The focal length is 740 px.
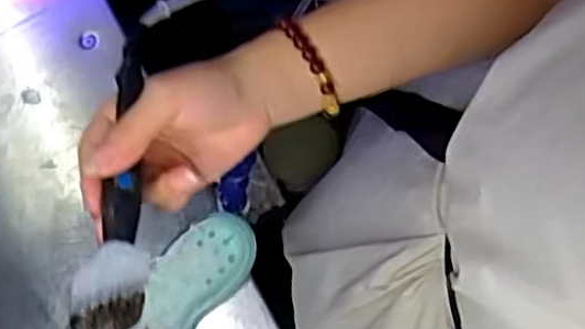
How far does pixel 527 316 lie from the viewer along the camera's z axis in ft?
0.941

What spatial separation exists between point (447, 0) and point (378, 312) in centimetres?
19.9

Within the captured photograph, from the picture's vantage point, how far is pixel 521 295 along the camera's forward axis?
0.933 feet

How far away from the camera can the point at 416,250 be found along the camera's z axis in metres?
0.464

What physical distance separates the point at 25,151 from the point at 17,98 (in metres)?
0.058

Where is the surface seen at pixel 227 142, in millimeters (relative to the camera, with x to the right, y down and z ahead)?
(-36, -12, 406)

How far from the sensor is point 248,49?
1.312 ft

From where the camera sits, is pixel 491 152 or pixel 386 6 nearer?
pixel 491 152

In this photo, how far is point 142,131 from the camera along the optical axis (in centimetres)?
35.9

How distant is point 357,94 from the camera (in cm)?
43.5

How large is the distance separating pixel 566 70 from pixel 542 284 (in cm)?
7.7

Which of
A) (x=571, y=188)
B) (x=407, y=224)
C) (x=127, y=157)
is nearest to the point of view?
(x=571, y=188)

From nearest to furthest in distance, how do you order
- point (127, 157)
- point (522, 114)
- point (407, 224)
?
point (522, 114)
point (127, 157)
point (407, 224)

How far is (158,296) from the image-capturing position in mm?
645

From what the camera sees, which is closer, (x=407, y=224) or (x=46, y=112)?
(x=407, y=224)

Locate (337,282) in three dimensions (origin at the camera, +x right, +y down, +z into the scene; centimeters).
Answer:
(3.1, 8.2, 51.7)

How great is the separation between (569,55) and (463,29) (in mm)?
145

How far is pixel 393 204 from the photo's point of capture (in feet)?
1.641

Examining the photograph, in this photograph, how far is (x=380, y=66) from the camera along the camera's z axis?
0.422 m

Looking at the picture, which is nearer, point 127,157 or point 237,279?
point 127,157

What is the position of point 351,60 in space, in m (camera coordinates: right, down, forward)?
(0.033, -0.058, 0.417)

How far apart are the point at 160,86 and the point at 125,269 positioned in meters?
0.093

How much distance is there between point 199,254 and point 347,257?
18.4cm
